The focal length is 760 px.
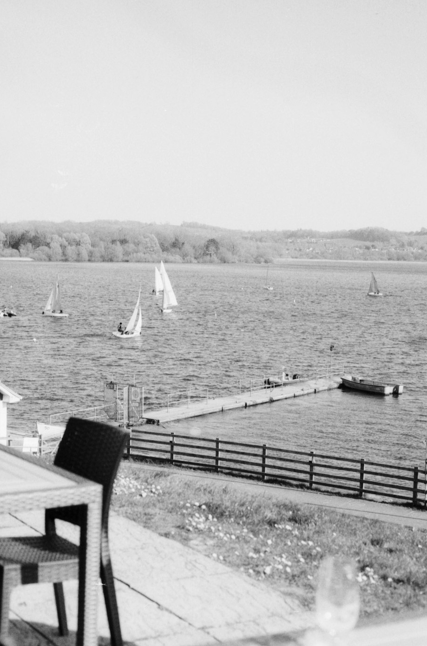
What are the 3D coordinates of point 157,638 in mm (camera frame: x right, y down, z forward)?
(-192, 1078, 2608)

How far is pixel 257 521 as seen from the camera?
216 inches

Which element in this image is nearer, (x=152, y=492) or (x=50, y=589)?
(x=50, y=589)

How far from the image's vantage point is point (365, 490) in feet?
40.1

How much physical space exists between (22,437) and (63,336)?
1444 inches

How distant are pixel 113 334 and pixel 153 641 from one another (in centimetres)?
5553

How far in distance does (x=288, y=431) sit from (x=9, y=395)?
569 inches

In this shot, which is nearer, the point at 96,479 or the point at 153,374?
the point at 96,479

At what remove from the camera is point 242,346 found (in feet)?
171

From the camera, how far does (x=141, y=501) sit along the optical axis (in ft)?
16.8

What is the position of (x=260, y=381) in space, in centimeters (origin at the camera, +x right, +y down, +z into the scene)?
(248, 304, 3982)

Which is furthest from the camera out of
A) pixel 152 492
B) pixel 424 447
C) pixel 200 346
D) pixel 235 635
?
pixel 200 346

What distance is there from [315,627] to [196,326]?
6249 cm

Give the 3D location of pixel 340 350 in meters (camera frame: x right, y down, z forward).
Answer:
(8.95, 1.92, 53.85)

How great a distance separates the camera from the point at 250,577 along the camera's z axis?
3694mm

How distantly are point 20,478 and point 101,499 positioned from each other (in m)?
0.23

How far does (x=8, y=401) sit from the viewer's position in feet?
57.2

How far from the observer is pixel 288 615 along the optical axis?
296 centimetres

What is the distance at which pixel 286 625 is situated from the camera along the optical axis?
9.27 feet

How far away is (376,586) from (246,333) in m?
54.8

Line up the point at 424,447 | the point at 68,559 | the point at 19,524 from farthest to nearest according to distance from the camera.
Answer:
1. the point at 424,447
2. the point at 19,524
3. the point at 68,559

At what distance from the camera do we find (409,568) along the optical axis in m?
4.83

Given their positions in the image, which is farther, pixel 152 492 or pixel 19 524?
pixel 152 492
